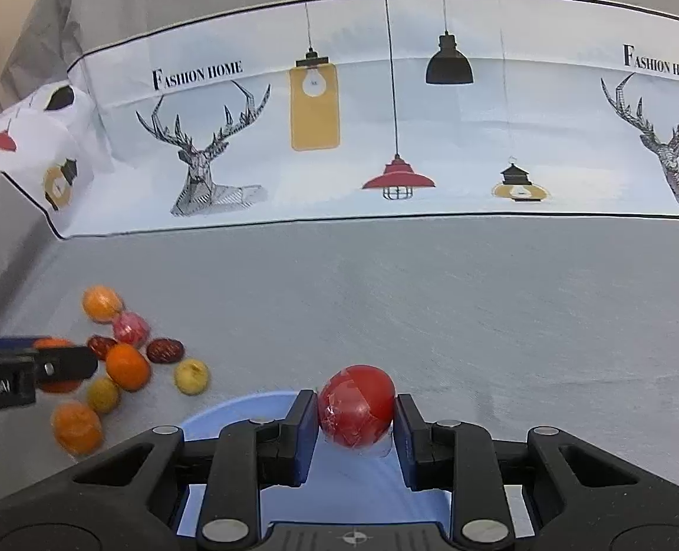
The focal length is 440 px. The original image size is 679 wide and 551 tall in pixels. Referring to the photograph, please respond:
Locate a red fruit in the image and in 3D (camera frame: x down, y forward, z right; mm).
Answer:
[357, 405], at (41, 135, 6)

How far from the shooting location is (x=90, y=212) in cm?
54.2

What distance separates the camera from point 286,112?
1.739ft

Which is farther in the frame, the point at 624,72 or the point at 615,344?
the point at 624,72

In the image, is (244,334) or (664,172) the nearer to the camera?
(244,334)

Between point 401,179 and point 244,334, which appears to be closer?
point 244,334

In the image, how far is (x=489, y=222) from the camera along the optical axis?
0.421 metres

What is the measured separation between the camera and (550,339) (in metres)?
0.302

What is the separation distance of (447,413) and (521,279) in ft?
0.483

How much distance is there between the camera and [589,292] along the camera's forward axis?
332mm

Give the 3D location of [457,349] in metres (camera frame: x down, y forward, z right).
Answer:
(0.054, 0.311, 0.085)

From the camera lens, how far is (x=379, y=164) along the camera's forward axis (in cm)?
51.1

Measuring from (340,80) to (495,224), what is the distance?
0.855 feet

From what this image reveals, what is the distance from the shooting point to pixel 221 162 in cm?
54.8

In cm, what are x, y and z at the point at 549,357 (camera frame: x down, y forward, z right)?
(5.8, 29.1, 15.2)

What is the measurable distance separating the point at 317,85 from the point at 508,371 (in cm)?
40.7

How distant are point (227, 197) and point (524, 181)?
13.82 inches

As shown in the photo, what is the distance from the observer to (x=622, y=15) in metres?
0.402
